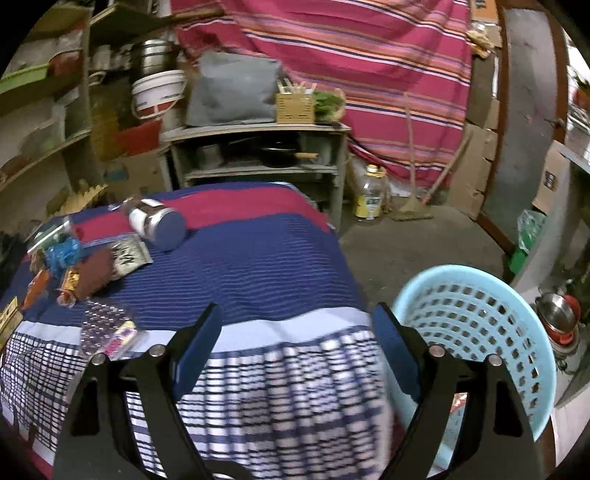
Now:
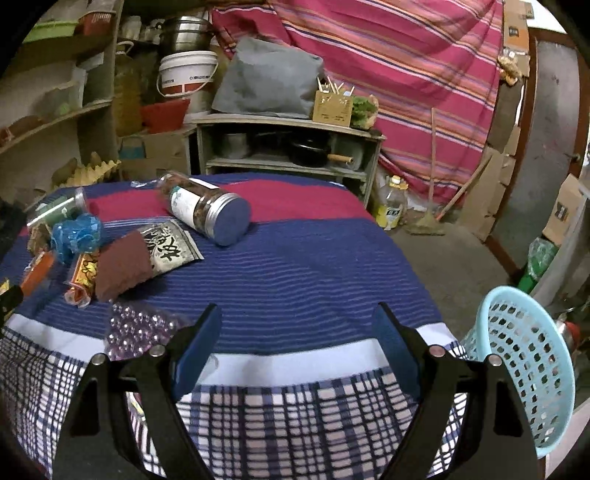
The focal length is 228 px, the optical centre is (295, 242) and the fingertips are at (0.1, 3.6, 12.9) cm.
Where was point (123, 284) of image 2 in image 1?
[94, 286]
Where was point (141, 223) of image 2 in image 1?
[112, 240]
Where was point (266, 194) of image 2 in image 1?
[207, 202]
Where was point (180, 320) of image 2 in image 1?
[129, 307]
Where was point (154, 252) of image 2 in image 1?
[117, 261]
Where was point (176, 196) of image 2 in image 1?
[131, 215]
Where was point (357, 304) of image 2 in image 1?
[255, 290]
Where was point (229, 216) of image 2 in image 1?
[166, 227]
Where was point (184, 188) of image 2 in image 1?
[138, 208]
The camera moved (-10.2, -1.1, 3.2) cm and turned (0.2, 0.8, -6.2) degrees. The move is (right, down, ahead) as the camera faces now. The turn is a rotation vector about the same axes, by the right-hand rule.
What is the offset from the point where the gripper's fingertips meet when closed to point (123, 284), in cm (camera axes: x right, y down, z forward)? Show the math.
Match in image 1: (94, 286)
Lens distortion: too large to triangulate
Depth ≈ 15.1 cm
Right of the camera ≈ -14.8 cm
Down from the camera ≈ 3.6 cm
From the fingertips = (right, down, depth) - fingertips = (-14.8, 3.6, 15.1) - (0.1, 3.6, 12.9) = (-14.9, 0.0, 2.2) cm
Between the fingers? no
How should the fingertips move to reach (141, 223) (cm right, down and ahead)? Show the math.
Match in image 1: (112, 240)
Lens distortion: too large to triangulate
Depth ≈ 26.1 cm
Right of the camera ≈ -21.3 cm
Down from the camera ≈ -2.5 cm
From the fingertips = (right, down, depth) - fingertips = (-21.3, -2.5, 26.1) - (0.1, 3.6, 12.9) = (-21.4, -6.1, 13.2) cm
Between the fingers? no
